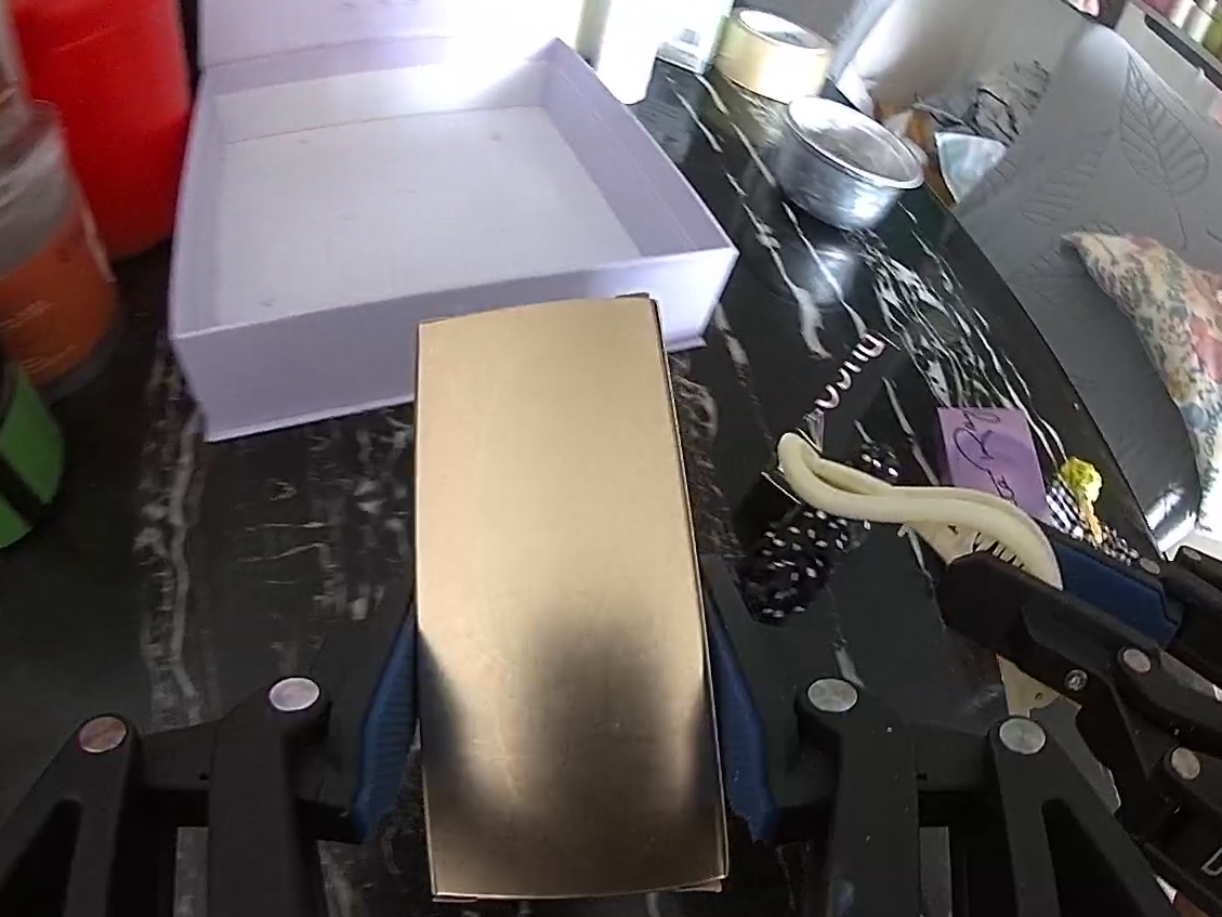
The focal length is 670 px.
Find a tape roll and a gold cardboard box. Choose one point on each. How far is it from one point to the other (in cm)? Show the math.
Tape roll: pixel (777, 60), depth: about 48.0 cm
Gold cardboard box: pixel (567, 710), depth: about 8.9 cm
Difference in the image plane: about 37.2 cm
Depth difference = 48.0 - 8.9 = 39.1 cm
Distance = sqrt(difference in the image plane^2 + depth difference^2) = sqrt(37.2^2 + 39.1^2) = 54.0 cm
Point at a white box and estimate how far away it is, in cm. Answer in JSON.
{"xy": [393, 158], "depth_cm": 36.2}
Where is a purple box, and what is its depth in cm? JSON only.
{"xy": [988, 446], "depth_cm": 26.8}
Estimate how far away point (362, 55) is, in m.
0.347
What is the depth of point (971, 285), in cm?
38.9
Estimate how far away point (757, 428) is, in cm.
28.5
